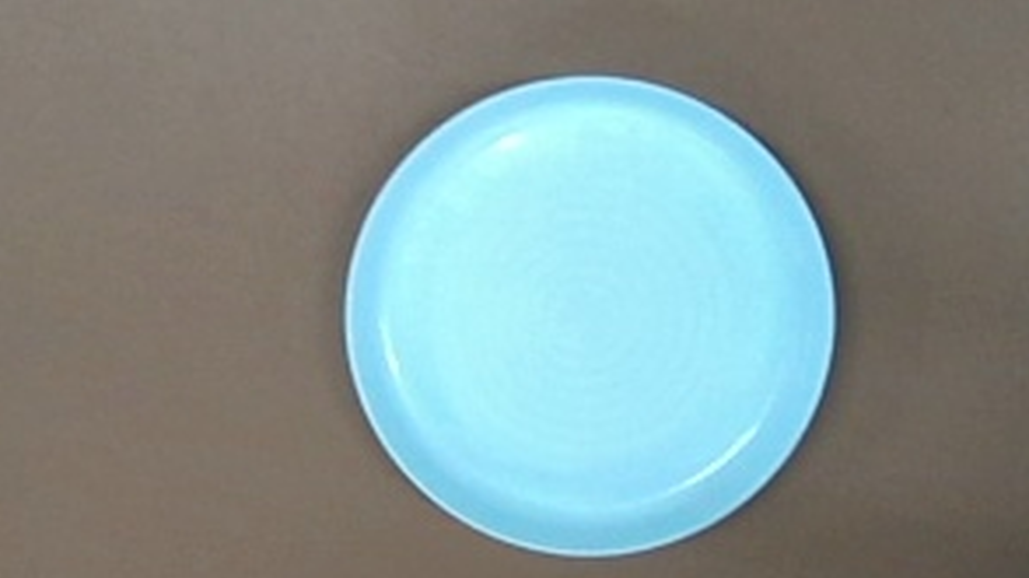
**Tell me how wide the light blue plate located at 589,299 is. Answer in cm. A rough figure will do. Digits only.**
18

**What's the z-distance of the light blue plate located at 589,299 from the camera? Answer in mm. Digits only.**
531

